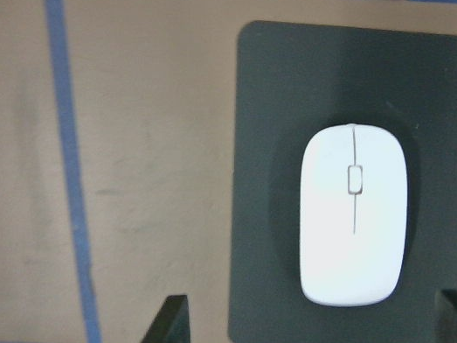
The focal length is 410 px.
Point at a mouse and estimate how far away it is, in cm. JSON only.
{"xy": [354, 176], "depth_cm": 21.8}
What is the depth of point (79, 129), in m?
0.23
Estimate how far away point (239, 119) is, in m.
0.23
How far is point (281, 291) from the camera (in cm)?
26.6
